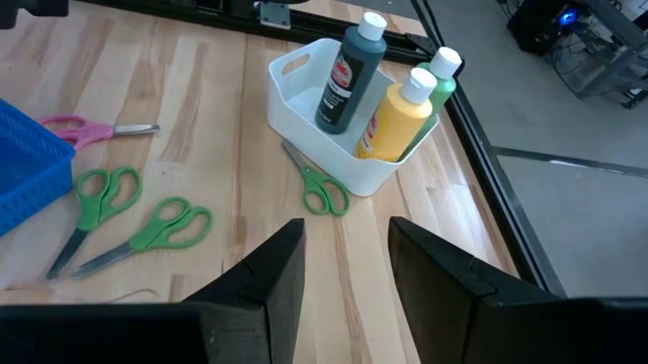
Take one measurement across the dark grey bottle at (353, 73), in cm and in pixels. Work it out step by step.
True span ≈ 4.5 cm
Endpoints: (333, 66), (369, 79)
Span in the image = √((369 - 333)² + (79 - 66)²) = 38 px
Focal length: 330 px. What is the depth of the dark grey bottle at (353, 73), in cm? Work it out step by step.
Depth = focal length × true span / span in the image = 330 × 4.5 / 38 = 39.1 cm
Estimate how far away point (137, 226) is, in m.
0.318
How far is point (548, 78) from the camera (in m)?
2.885
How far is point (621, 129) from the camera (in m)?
2.694
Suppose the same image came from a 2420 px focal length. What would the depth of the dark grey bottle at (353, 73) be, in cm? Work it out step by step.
Depth = focal length × true span / span in the image = 2420 × 4.5 / 38 = 286.6 cm
